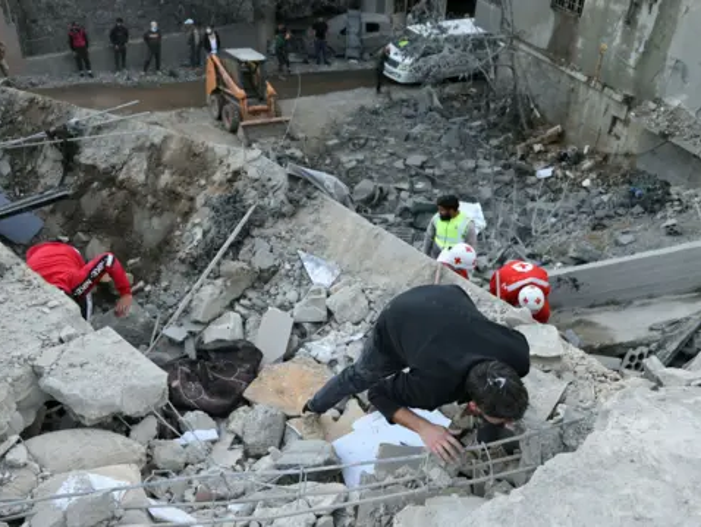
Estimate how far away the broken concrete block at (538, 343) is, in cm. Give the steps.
Opposite edges: (515, 328), (565, 352)
Real span ≈ 40.3 cm
Apparent span = sqrt((565 - 515)^2 + (352 - 328)^2) = 55 px
Focal length ≈ 650 px
Distance = focal length * real span / apparent span = 650 * 40.3 / 55 = 476.3 cm
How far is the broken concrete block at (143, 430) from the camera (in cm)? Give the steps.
Opposite edges: (133, 440), (156, 417)
Real span ≈ 21.1 cm
Apparent span = sqrt((156 - 133)^2 + (440 - 417)^2) = 33 px
Distance = focal length * real span / apparent span = 650 * 21.1 / 33 = 415.6 cm
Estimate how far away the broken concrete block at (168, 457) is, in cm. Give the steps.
Opposite edges: (150, 455), (186, 455)
Real span ≈ 23.0 cm
Apparent span = 186 - 150 = 36 px
Distance = focal length * real span / apparent span = 650 * 23.0 / 36 = 415.3 cm
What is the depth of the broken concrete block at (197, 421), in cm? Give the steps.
Opposite edges: (181, 421), (214, 420)
Real span ≈ 23.7 cm
Apparent span = sqrt((214 - 181)^2 + (421 - 420)^2) = 33 px
Distance = focal length * real span / apparent span = 650 * 23.7 / 33 = 466.8 cm
